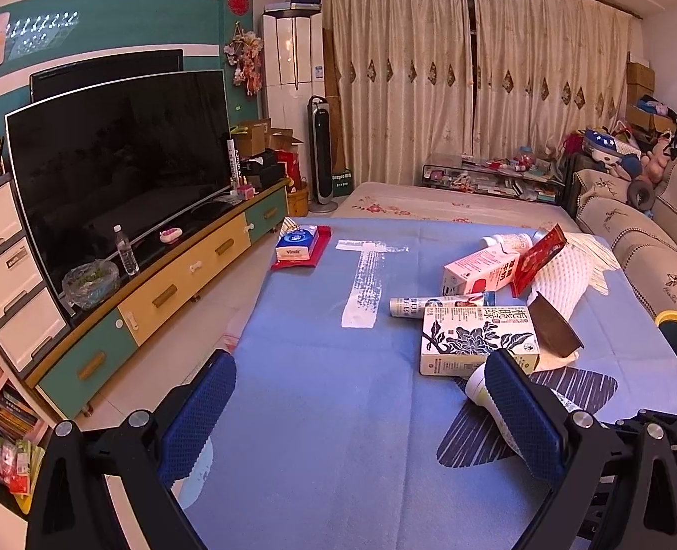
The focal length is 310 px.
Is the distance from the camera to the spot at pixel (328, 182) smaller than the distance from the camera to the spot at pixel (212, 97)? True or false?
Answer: false
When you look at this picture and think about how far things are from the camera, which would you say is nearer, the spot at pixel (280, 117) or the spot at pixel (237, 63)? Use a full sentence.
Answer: Looking at the spot at pixel (280, 117) and the spot at pixel (237, 63), the camera sits closer to the spot at pixel (237, 63).
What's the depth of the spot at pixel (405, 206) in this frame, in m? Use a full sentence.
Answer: The picture puts the spot at pixel (405, 206) at a depth of 2.10 meters.
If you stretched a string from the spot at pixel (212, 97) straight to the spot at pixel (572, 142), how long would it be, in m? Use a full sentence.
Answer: From the spot at pixel (212, 97) to the spot at pixel (572, 142) it is 2.86 meters.
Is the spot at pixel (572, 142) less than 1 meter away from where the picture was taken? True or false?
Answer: false
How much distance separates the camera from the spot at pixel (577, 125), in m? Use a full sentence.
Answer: The spot at pixel (577, 125) is at a depth of 1.91 meters.
